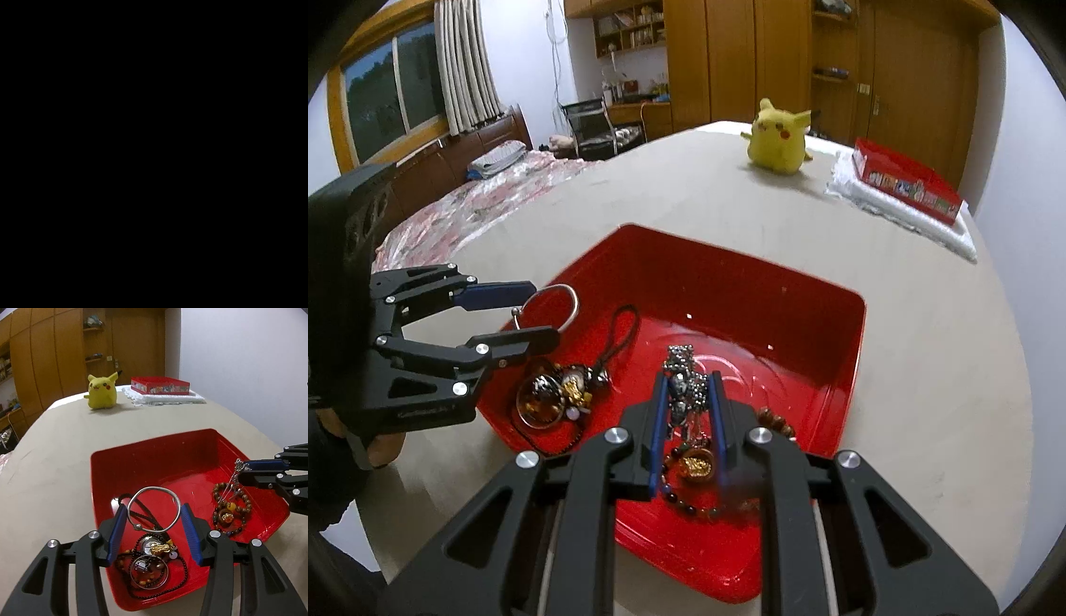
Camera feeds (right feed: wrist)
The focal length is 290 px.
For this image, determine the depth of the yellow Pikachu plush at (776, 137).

48.0 centimetres

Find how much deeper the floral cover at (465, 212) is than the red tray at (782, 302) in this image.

115.7 centimetres

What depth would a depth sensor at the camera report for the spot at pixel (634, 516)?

16.5 centimetres

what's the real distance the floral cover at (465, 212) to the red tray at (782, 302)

203.4 centimetres

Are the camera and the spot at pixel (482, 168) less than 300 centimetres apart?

Yes

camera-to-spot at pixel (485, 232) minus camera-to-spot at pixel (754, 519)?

31.1 centimetres

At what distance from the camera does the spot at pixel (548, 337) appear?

14.9 centimetres

